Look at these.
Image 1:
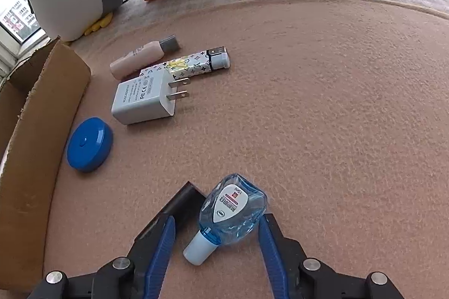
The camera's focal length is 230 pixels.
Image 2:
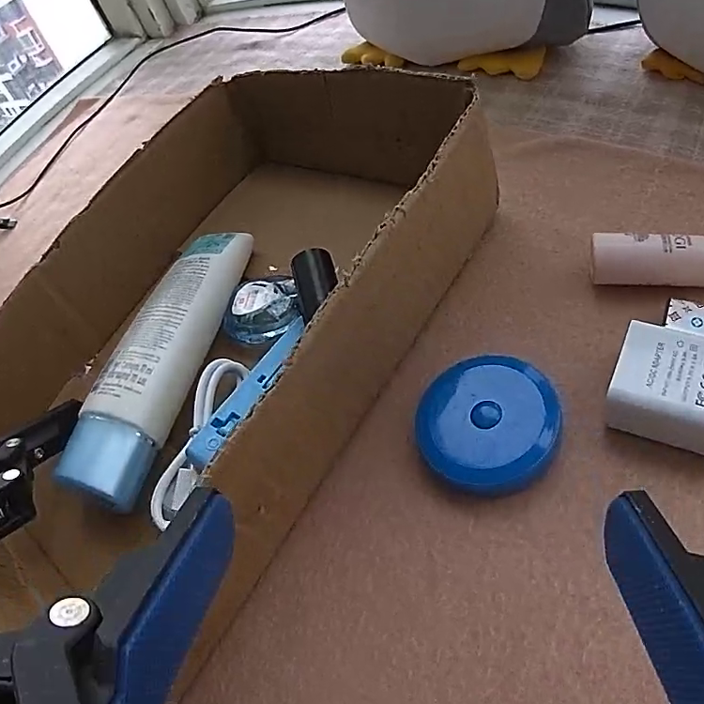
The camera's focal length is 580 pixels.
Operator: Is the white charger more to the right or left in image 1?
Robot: left
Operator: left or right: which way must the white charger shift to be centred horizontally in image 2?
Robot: left
